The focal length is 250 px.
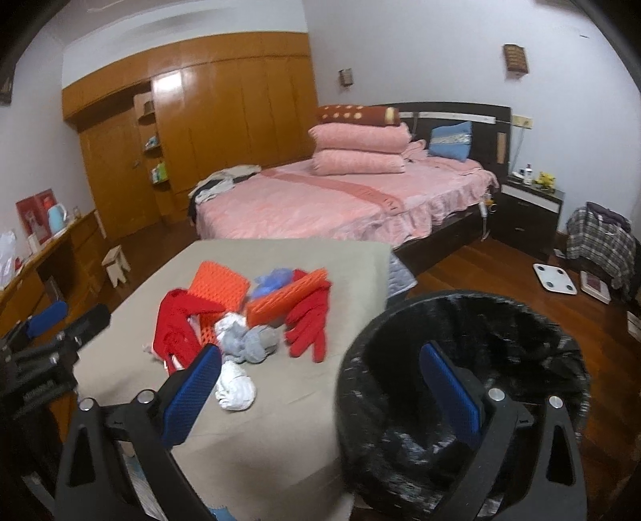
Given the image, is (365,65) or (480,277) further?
(365,65)

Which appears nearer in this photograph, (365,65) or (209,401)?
(209,401)

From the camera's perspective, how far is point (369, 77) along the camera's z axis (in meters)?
2.180

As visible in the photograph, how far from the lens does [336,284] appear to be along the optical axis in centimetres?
44.6

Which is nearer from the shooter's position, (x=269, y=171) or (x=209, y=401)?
(x=209, y=401)

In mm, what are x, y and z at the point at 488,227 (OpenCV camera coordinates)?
(1236, -338, 1494)

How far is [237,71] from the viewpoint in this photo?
2.318 meters

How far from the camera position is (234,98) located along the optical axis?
2.518 m

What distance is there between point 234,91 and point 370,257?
332.7 centimetres

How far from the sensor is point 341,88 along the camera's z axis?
2.633m

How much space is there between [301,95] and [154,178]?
242.1cm

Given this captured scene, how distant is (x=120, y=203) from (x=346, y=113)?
3.403 metres

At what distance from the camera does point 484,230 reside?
1.473 meters

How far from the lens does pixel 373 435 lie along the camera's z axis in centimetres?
18.5

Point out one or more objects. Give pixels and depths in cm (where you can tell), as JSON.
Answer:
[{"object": "crumpled blue bag", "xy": [272, 281]}, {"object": "white wad", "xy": [236, 386], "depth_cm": 23.6}]

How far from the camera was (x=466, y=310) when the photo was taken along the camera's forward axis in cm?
34.4

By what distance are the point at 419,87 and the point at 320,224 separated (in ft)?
6.971

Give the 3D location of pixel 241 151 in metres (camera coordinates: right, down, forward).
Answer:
(-1.080, -1.663, 2.945)
